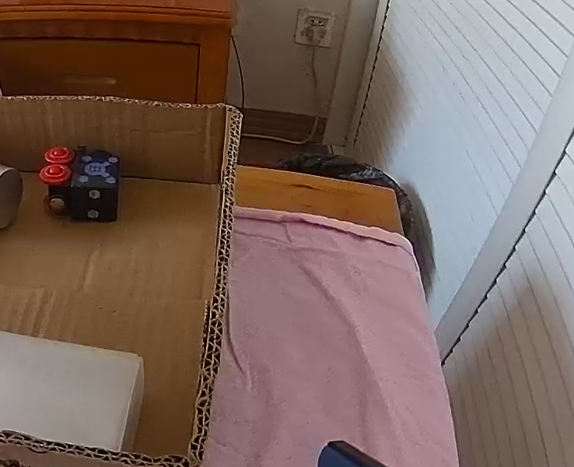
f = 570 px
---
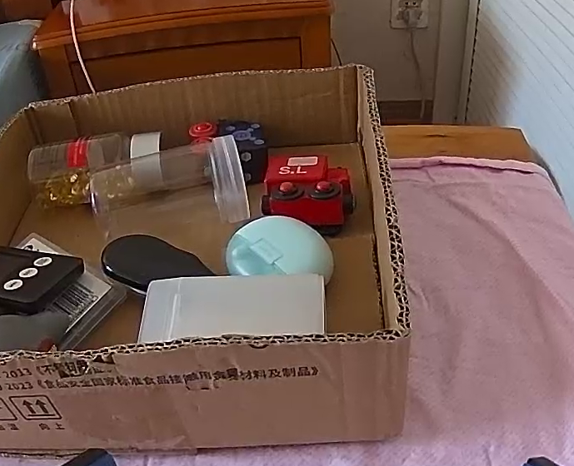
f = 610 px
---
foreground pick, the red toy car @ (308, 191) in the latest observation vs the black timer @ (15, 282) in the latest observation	black timer
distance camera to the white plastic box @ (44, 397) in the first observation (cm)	21.4
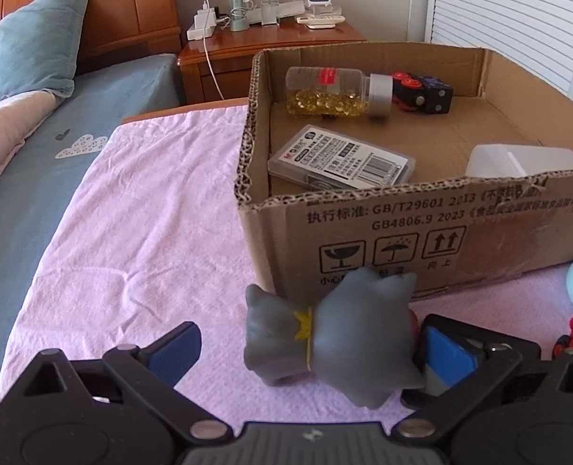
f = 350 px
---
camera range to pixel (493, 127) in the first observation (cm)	72.2
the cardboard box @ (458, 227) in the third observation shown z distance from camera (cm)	14.5
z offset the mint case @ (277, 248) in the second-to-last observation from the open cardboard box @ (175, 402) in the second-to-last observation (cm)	7.3
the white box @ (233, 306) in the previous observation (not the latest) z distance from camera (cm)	27.5
